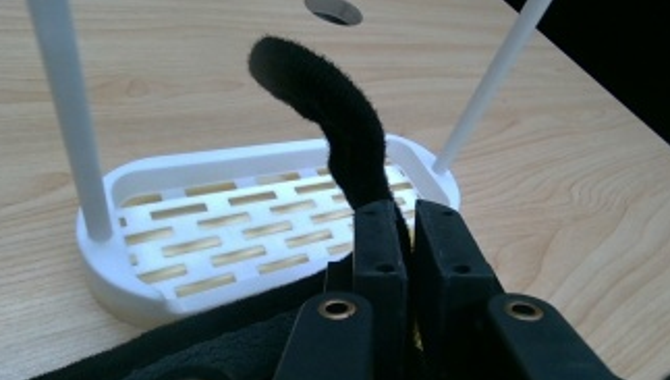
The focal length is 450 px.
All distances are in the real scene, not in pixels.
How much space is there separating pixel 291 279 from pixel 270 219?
0.103ft

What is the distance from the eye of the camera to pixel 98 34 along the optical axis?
10.74 inches

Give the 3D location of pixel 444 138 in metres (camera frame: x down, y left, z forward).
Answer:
(-0.034, -0.074, 0.300)

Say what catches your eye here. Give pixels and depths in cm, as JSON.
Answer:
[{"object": "white slotted rack", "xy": [231, 223], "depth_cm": 19.1}]

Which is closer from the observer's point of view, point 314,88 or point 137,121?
point 314,88

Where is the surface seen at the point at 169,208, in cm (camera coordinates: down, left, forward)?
(0.8, 6.7, 18.7)

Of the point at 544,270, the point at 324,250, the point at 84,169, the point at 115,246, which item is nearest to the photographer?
the point at 84,169

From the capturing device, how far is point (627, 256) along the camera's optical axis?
0.269m

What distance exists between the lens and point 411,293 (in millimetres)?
93

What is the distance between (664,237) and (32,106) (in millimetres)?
382

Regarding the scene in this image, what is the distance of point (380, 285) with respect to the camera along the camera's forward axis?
0.245 ft

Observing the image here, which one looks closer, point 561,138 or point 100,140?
point 100,140

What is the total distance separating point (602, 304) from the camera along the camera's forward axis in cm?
23.4

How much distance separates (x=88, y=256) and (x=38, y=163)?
0.249 ft

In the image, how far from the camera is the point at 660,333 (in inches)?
9.14

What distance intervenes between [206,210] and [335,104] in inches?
4.46

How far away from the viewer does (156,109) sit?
24.4 cm

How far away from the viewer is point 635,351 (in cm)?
21.8
